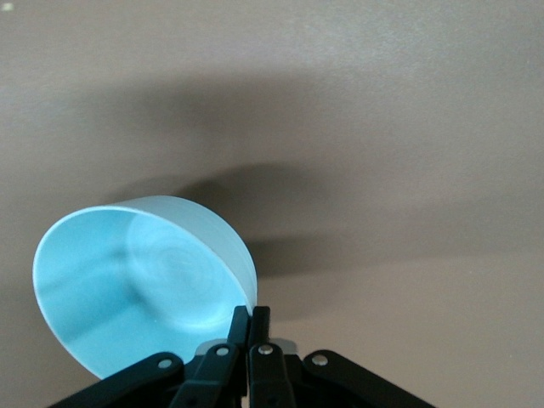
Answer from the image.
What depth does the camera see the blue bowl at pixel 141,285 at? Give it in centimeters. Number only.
20.6
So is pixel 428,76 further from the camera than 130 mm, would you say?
Yes
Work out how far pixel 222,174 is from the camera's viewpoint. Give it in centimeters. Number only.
20.1
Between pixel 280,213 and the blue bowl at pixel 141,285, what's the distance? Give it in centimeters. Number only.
9.8
